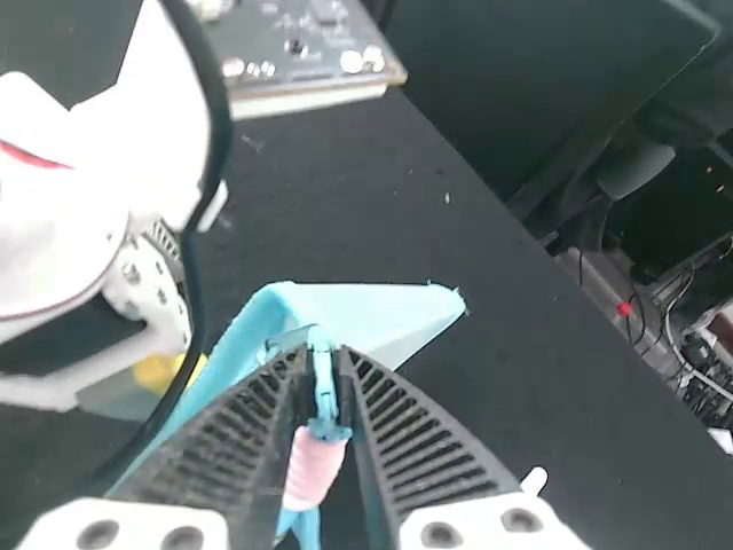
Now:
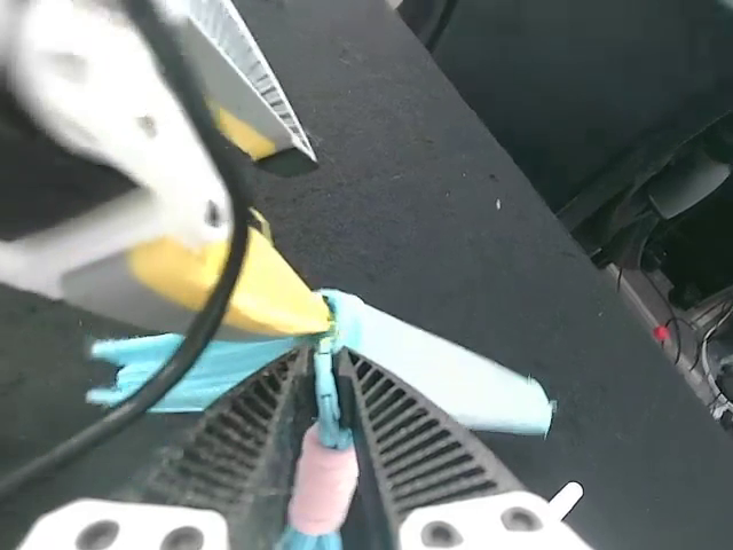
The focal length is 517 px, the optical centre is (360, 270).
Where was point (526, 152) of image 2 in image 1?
[475, 143]
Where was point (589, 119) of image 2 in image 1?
[532, 106]
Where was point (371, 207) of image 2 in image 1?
[318, 210]
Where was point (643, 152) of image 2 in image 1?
[586, 136]
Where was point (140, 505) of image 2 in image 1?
on the gripper
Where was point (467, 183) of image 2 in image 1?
[415, 179]
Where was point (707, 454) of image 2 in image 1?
[667, 429]
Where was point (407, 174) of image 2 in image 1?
[352, 174]
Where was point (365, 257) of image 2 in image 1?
[314, 261]
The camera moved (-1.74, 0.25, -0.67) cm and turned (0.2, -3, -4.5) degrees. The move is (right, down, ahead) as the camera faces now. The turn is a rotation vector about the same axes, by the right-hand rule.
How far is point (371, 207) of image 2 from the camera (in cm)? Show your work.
Match in image 1: (318, 210)
Lens distortion: small
Without the rotation = (318, 210) rotated by (-0.2, 3, 4.5) degrees = (350, 210)
Shift in x = 350 - 371 = -21 px
Pixels from centre = 350 - 360 = -10 px
Depth = (focal length · move right - pixels from centre · move ahead) / shift = (517 · (-1.74) - (-10) · (-0.67)) / (-21) = (-899.58 - 6.7) / (-21) = -906.28 / (-21) = 43.2 cm
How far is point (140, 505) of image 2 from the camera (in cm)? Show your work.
Match in image 1: it moves with the camera, so can't triangulate
Estimated depth ≈ 7.4 cm
